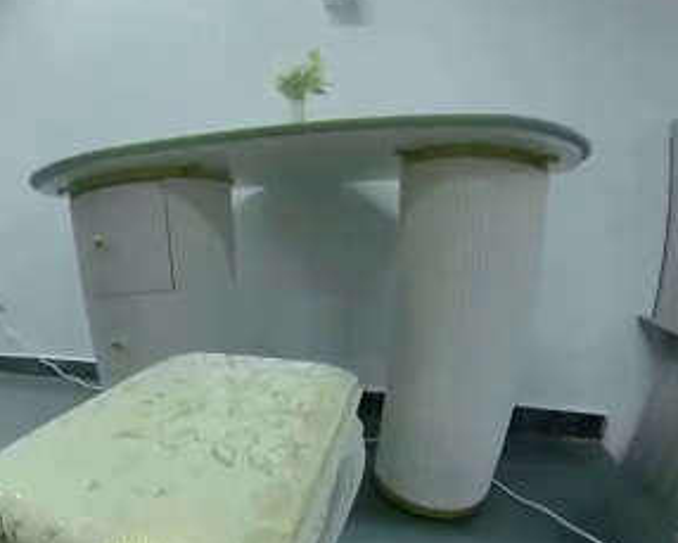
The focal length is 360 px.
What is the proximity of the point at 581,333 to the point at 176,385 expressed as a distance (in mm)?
1145

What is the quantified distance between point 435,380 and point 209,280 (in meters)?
0.502

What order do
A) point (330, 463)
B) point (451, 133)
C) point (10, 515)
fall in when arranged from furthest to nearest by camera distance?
point (451, 133) > point (330, 463) > point (10, 515)

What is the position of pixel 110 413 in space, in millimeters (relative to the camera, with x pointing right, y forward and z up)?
(-190, 242, -110)

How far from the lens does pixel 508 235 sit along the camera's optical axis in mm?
596

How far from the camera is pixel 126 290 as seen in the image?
2.148ft

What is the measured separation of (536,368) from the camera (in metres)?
1.047

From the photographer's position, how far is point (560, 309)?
1.026m

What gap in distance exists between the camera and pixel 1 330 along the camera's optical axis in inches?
52.70

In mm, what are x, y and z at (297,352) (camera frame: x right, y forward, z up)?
(-130, 1136, -256)

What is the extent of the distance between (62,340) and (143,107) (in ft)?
3.385

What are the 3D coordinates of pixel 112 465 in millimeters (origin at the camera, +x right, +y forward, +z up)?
(-143, 174, -118)

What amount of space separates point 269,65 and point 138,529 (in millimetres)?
1209

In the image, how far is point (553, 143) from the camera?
0.534 meters

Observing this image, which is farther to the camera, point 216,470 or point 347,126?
point 347,126

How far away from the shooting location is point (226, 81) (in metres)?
1.088

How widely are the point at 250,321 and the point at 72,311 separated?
2.741ft

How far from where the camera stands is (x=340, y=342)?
1114 mm

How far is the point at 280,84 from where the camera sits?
0.912 meters

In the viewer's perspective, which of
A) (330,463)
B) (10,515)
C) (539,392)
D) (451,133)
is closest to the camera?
(10,515)

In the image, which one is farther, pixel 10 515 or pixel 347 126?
pixel 347 126

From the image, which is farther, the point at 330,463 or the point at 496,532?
the point at 496,532

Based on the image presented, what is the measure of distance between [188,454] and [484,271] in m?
0.540
